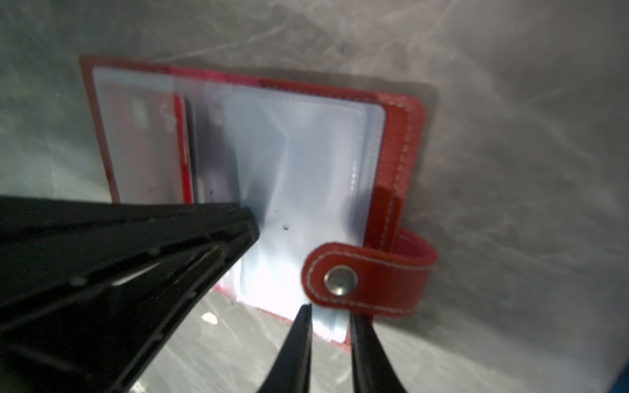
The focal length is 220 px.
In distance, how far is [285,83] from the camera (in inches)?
3.05

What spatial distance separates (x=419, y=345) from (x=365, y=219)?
0.191ft

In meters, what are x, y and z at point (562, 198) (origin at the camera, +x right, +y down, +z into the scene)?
(0.066, 0.002, 0.062)

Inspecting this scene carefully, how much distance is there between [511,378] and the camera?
8.3 centimetres

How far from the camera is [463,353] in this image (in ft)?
0.29

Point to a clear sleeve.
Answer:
(307, 177)

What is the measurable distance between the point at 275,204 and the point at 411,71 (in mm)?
65

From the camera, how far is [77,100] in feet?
0.40

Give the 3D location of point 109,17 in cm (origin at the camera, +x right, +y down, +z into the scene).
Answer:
(-9.8, -7.1, 9.8)

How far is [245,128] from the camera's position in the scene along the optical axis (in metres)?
0.09

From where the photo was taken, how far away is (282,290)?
105 millimetres

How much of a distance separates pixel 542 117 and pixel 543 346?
0.07 meters

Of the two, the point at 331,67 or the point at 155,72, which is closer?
the point at 331,67

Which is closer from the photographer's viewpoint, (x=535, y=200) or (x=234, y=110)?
(x=535, y=200)

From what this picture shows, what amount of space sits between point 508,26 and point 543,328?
0.293ft

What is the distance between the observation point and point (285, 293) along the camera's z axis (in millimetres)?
105

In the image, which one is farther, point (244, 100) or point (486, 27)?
point (244, 100)

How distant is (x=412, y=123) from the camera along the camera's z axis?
0.226 feet
